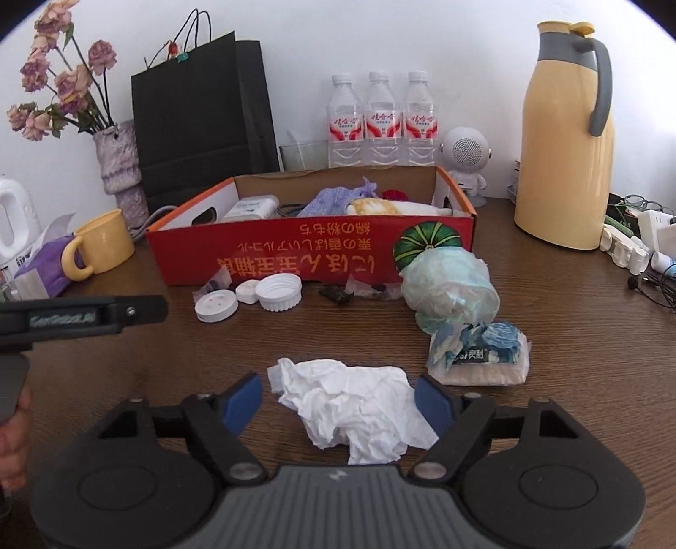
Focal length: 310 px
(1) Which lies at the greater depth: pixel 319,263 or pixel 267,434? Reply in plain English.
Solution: Pixel 319,263, it's more distant.
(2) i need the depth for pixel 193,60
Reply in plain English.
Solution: 36.5 cm, roughly.
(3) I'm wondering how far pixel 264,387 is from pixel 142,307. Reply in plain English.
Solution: Approximately 9.5 cm.
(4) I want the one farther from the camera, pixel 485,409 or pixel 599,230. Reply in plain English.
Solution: It's pixel 599,230.
